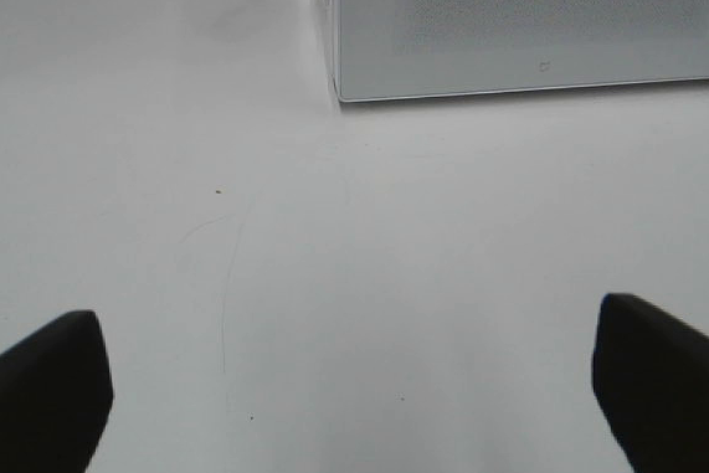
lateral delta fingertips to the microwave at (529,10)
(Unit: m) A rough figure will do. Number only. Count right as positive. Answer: 0.14
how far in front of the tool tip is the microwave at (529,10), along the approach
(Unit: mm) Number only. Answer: 396
